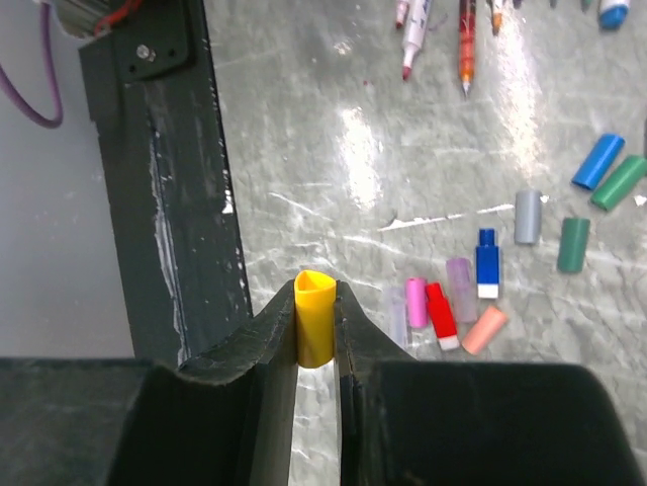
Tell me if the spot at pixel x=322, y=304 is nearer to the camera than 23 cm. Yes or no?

yes

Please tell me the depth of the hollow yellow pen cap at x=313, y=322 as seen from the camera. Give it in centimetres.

11.8 cm or so.

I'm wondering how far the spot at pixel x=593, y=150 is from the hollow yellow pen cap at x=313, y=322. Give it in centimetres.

About 19.7 cm, straight-line.

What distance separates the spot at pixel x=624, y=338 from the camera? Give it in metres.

About 0.223 m from the camera.

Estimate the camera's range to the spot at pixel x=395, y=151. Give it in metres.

Depth: 0.261 m.

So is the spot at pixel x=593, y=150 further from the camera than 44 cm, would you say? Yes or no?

no

